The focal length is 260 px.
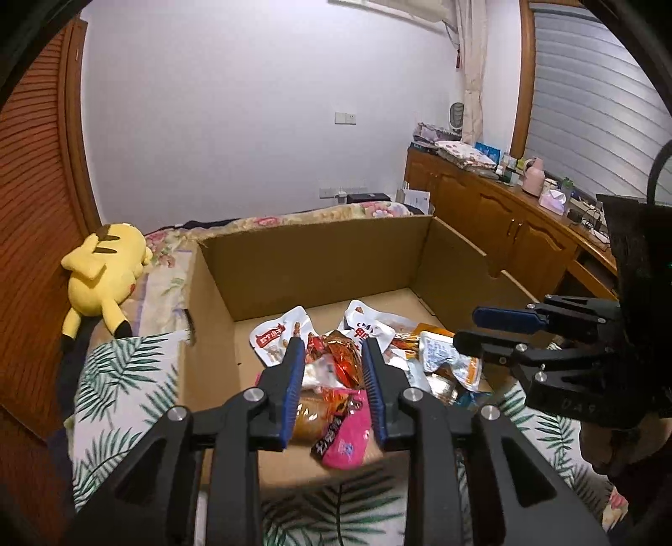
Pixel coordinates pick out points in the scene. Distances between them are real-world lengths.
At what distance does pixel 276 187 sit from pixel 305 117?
0.569 metres

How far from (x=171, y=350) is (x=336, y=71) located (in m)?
1.909

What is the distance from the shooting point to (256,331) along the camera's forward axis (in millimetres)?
296

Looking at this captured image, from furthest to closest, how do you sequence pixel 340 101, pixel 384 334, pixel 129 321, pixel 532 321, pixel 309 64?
pixel 340 101, pixel 309 64, pixel 129 321, pixel 384 334, pixel 532 321

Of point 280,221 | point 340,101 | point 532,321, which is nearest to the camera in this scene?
point 532,321

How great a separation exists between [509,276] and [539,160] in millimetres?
1507

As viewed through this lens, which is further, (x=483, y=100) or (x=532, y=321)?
(x=483, y=100)

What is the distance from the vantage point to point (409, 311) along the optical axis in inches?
14.09

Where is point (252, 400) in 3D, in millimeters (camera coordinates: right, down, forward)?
(-27, 40, 75)

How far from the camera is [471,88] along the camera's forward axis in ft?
4.349

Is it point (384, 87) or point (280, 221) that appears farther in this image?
point (384, 87)

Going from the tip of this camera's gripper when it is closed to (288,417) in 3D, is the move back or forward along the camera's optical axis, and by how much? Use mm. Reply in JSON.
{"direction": "back", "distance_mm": 55}

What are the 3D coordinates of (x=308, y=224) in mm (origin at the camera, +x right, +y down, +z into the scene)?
(-29, -59, 278)

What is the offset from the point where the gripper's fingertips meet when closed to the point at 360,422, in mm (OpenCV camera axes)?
(23, 90, 69)

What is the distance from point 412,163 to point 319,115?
34.39 inches

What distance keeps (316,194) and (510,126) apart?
161.7 cm

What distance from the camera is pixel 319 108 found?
5.011 feet

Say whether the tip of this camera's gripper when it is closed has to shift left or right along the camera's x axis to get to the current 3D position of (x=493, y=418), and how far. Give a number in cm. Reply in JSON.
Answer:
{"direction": "right", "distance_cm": 4.8}

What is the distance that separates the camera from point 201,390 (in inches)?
5.64

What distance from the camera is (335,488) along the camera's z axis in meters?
0.171

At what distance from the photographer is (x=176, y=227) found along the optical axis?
39.64 inches

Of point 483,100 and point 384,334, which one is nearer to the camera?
point 384,334

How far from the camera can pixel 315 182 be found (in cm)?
189.0

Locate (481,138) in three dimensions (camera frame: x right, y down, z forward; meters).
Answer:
(1.141, -1.090, 1.542)

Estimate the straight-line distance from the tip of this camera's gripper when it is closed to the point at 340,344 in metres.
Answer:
0.125

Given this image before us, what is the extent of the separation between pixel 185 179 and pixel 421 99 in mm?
1938

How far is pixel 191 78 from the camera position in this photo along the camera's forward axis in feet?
3.514
